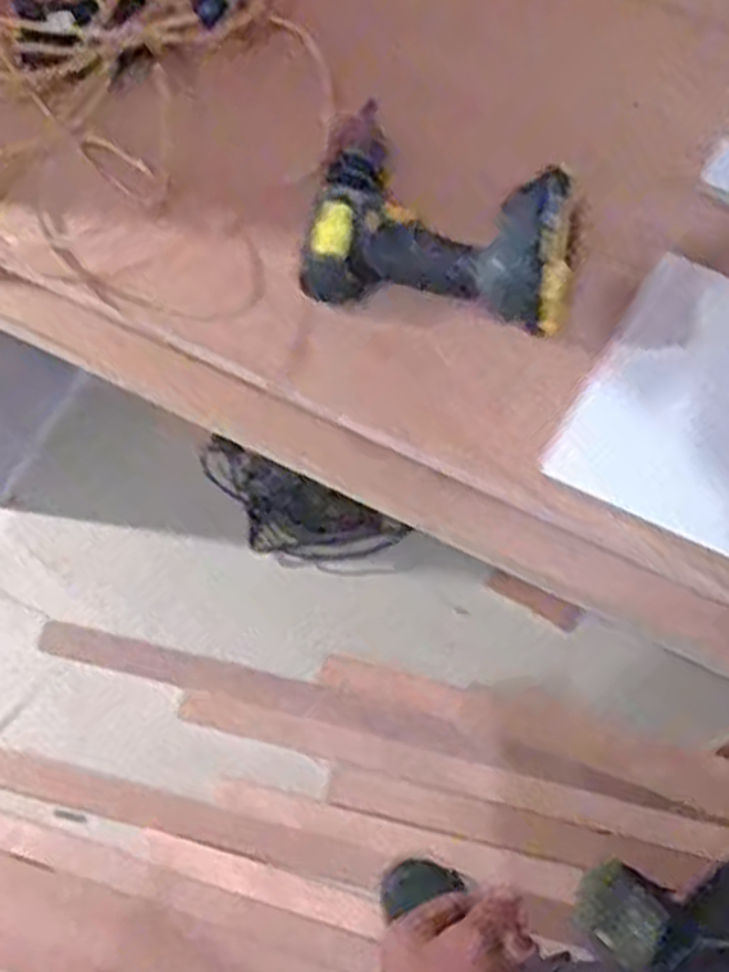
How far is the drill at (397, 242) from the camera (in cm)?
81.6
